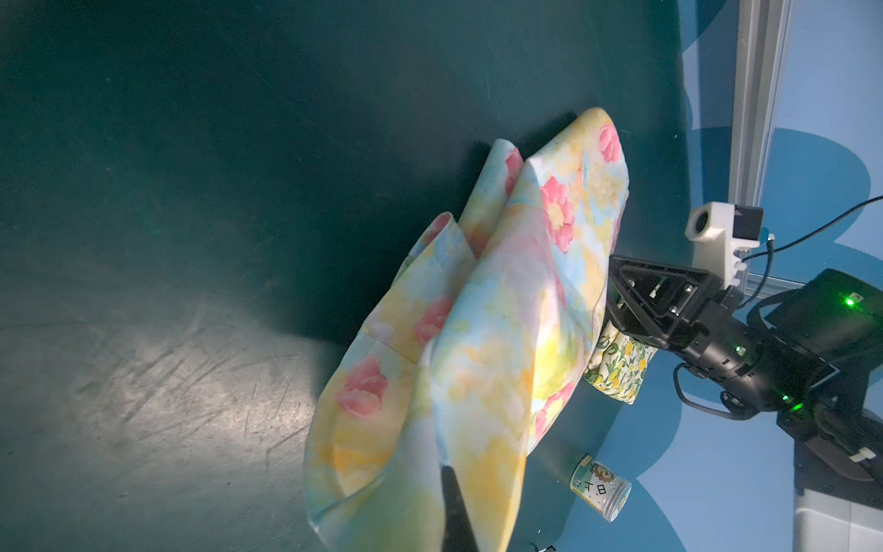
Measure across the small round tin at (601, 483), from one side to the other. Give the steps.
True span ≈ 7.4 cm
Edges: (588, 503), (611, 471)
Span in the image = √((611 - 588)² + (503 - 471)²) = 39 px
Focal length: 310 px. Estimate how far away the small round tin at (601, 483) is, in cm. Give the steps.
Distance = focal length · true span / span in the image = 310 · 7.4 / 39 = 58.8 cm
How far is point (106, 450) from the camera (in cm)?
14.5
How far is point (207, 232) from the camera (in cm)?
14.3
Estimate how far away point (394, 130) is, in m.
0.182
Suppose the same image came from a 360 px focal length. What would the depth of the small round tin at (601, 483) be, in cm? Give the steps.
Distance = focal length · true span / span in the image = 360 · 7.4 / 39 = 68.3 cm
